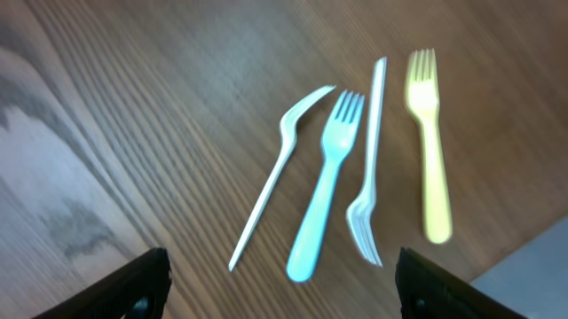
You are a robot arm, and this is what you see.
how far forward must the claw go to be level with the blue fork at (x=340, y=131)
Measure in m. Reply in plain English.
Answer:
Still 0.155 m.
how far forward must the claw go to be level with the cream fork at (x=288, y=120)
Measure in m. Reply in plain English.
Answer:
Still 0.157 m.
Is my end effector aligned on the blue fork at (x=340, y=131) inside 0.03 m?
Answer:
No.
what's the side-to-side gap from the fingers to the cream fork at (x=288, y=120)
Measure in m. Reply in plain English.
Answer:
Roughly 0.004 m to the right.
